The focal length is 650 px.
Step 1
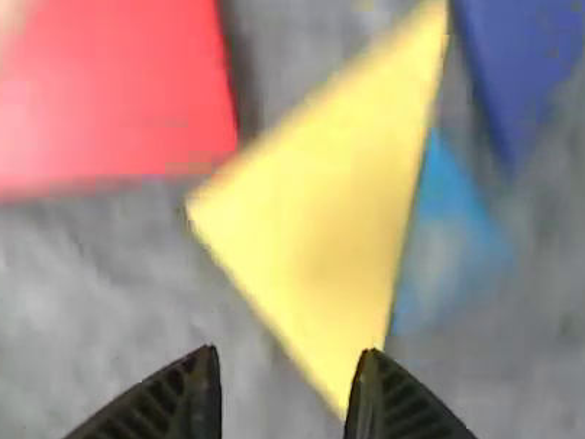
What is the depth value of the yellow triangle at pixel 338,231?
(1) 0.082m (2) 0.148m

2

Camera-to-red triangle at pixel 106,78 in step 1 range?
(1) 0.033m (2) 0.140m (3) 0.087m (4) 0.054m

2

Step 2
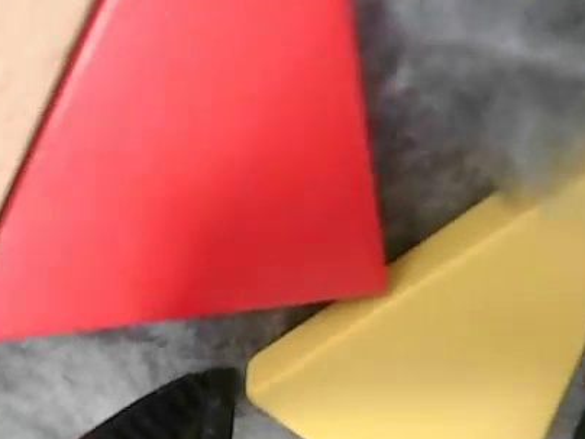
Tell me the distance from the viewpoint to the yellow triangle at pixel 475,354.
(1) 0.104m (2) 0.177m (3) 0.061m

1

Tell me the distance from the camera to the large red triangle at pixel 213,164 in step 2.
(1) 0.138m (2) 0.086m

2

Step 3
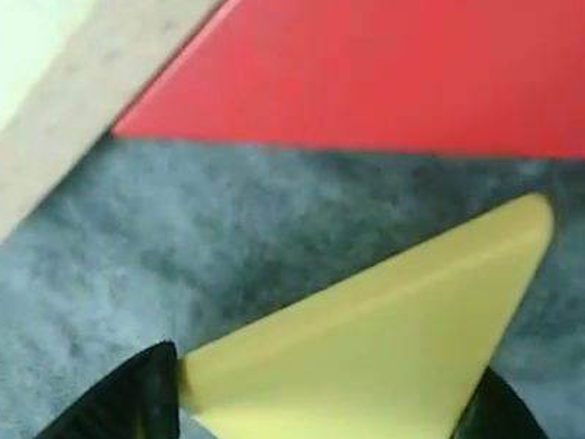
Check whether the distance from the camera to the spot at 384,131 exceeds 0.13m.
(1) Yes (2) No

2

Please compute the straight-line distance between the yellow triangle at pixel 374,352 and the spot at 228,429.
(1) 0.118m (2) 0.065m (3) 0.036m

3

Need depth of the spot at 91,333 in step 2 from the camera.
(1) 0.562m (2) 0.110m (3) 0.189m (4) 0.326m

2

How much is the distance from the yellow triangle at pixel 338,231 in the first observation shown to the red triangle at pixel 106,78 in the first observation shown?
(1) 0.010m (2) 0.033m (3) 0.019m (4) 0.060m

4

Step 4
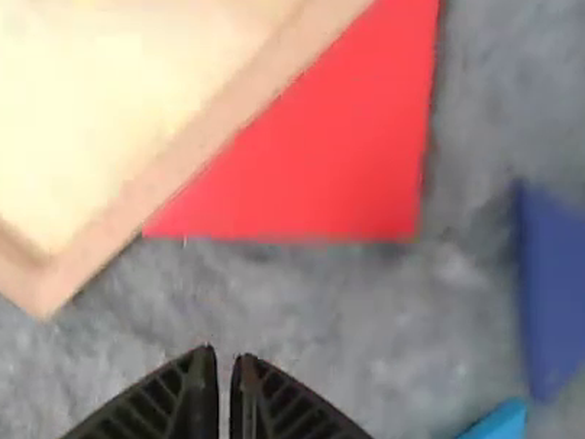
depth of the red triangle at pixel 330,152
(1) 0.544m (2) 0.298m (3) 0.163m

3

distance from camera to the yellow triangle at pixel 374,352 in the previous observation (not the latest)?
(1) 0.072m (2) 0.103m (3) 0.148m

2

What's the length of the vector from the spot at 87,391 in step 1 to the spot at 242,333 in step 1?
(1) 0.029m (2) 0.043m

2

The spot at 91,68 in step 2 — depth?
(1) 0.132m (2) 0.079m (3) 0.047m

2

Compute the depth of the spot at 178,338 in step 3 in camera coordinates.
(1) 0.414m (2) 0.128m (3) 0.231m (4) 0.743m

2

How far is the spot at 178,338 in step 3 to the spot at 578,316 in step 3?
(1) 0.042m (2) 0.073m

2

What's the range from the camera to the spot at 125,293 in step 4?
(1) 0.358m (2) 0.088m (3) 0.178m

3

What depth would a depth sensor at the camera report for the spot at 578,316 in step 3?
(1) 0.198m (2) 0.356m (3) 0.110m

3

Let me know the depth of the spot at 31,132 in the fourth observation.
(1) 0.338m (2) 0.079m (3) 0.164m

3

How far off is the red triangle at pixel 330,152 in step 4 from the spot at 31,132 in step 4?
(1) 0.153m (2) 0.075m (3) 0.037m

2

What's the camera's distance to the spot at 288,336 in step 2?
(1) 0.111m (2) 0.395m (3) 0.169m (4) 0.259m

1

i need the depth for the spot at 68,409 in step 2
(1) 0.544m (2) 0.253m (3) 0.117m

3

